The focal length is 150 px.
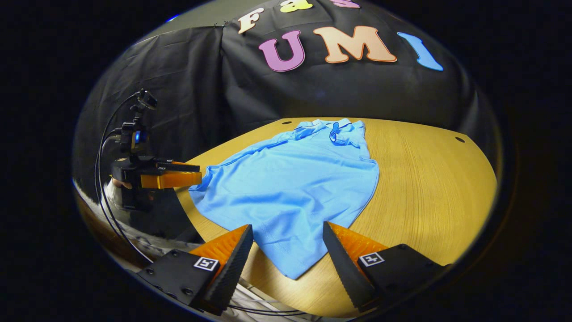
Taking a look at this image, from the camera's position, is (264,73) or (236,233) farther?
(264,73)

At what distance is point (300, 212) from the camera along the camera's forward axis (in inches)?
7.71

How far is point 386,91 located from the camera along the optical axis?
0.459 meters

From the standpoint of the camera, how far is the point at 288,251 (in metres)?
0.141

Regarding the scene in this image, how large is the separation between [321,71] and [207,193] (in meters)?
0.772

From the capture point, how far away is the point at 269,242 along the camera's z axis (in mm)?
154

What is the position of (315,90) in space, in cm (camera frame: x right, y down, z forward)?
(16.0, -45.8, 66.3)

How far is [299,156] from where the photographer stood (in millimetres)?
356

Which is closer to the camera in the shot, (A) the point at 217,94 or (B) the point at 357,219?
(B) the point at 357,219

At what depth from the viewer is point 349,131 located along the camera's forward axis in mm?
453

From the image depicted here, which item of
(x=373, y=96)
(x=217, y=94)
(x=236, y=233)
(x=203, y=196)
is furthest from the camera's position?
(x=217, y=94)

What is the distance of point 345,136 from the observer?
0.415 meters

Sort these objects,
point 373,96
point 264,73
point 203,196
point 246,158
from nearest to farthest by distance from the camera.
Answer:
point 203,196 < point 246,158 < point 373,96 < point 264,73

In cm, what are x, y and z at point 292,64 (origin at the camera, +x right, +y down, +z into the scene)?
(3.3, -63.2, 60.8)

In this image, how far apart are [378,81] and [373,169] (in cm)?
56.3

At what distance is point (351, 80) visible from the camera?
52.6 cm

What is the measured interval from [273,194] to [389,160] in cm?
26.2

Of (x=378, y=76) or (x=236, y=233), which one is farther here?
(x=378, y=76)

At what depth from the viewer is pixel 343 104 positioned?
0.641 metres

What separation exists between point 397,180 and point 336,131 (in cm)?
31.0

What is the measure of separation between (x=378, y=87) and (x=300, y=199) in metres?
0.681

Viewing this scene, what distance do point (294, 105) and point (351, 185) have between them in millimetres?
719

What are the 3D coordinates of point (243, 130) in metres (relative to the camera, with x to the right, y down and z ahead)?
(-0.339, -0.312, 1.070)
